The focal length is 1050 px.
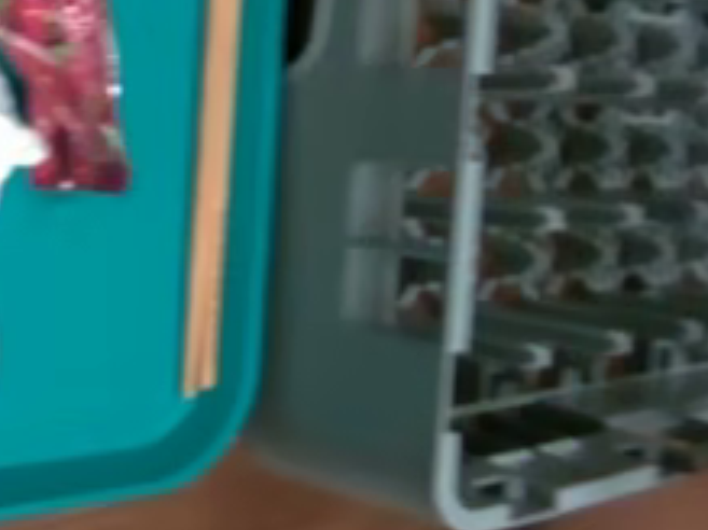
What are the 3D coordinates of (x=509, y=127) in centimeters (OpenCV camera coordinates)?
(6.7, -6.2, 50.5)

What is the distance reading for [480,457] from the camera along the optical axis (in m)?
0.443

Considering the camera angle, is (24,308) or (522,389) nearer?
(24,308)

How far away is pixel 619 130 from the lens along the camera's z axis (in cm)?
55.1

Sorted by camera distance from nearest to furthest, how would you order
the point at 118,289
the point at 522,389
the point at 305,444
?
the point at 118,289 → the point at 305,444 → the point at 522,389

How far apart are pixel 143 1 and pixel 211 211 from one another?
86 millimetres

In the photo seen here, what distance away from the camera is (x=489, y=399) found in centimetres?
48.8

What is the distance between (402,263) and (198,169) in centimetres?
8.7

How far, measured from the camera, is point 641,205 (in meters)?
0.556

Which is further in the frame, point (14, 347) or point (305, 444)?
point (305, 444)

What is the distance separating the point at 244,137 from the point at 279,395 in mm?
106

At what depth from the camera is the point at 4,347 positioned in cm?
36.1

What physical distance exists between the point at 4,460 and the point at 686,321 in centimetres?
31.5

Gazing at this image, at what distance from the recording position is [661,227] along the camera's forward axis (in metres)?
0.560

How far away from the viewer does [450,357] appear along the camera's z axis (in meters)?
0.379

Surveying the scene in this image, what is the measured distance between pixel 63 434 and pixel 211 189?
11.2 cm

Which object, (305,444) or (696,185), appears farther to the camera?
(696,185)

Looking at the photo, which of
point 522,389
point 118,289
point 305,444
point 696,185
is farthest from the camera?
point 696,185

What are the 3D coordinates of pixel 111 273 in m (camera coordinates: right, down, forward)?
(-0.092, 0.003, 0.391)

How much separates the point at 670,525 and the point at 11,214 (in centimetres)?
49.7

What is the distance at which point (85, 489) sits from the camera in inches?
14.89

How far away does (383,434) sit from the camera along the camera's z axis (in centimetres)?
39.9

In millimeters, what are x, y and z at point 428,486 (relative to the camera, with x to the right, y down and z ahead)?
(24, 78, 386)
